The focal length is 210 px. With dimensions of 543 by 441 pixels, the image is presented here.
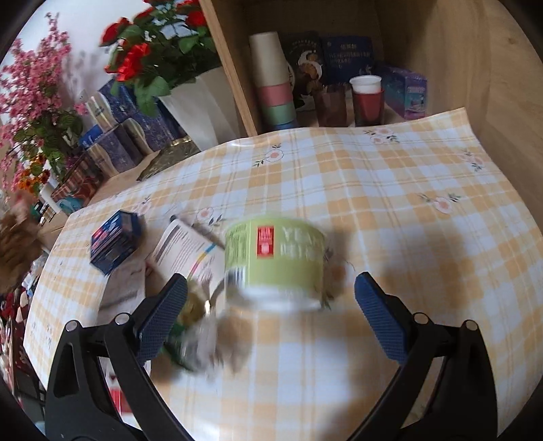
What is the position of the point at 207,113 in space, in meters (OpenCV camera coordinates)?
(-0.125, -0.202, 0.358)

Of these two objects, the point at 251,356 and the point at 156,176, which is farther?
the point at 156,176

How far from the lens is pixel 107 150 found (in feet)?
1.820

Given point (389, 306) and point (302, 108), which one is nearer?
point (389, 306)

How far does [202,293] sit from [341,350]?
14.3cm

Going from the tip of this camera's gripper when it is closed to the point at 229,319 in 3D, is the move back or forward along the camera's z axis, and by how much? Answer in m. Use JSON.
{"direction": "forward", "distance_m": 0.049}

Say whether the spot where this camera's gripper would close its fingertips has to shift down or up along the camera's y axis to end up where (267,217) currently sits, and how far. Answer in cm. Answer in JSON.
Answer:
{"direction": "up", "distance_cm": 3.6}

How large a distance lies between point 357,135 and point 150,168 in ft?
1.811

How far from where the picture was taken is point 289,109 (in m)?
0.373

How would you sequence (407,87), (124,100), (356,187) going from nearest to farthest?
(356,187) → (407,87) → (124,100)

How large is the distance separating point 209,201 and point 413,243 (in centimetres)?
27.5

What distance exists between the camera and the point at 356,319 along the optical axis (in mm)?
150

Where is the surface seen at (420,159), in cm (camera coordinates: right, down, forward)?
(23.4, -9.1, 25.8)

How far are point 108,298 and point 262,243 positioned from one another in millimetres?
231

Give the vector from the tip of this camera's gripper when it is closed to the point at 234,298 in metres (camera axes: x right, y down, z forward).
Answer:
(-0.026, 0.018, 0.002)

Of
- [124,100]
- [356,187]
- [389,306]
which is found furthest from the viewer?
[124,100]

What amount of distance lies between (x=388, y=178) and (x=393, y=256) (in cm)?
12.2

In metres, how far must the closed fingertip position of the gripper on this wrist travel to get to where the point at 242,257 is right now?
0.023

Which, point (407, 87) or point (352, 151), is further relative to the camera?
point (407, 87)

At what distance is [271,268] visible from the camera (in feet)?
0.405

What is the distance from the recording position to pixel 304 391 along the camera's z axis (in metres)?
0.120

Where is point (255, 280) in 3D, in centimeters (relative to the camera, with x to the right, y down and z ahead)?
(-1.0, 3.8, 12.2)

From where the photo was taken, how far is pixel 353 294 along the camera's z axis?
0.165m

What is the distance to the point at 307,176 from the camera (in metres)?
0.282

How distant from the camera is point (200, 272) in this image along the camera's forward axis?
20.6cm

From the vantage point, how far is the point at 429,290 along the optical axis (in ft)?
0.468
